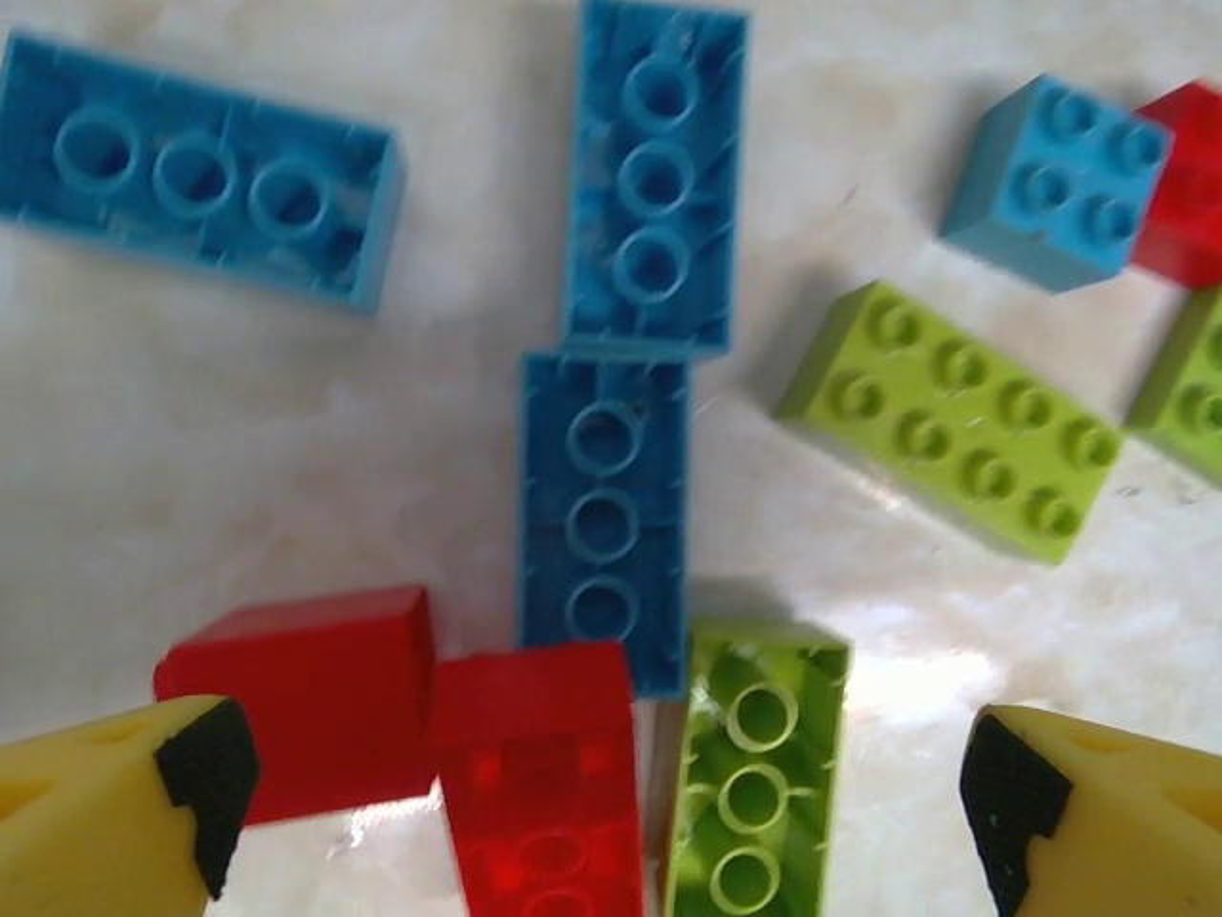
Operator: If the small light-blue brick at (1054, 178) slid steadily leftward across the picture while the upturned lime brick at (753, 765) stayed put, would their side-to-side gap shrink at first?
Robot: Yes
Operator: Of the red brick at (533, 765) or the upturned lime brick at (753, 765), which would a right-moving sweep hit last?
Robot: The upturned lime brick
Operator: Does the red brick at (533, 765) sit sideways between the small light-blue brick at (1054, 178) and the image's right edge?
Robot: No
